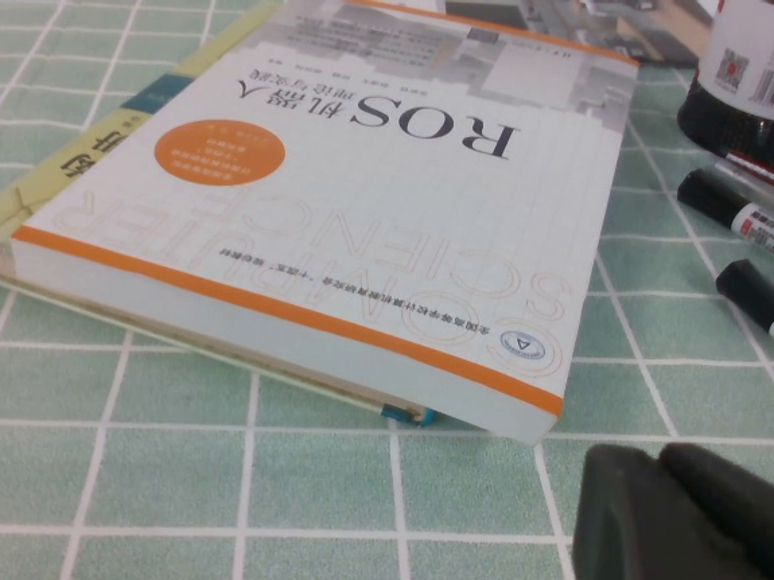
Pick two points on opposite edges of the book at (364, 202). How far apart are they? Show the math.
Actual size ≈ 22.1 cm
Opposite edges: (80, 138), (592, 254)
Apparent size = √((592 − 80)² + (254 − 138)²) = 525 px
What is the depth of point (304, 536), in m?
0.239
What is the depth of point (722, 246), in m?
0.354
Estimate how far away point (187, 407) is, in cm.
27.8
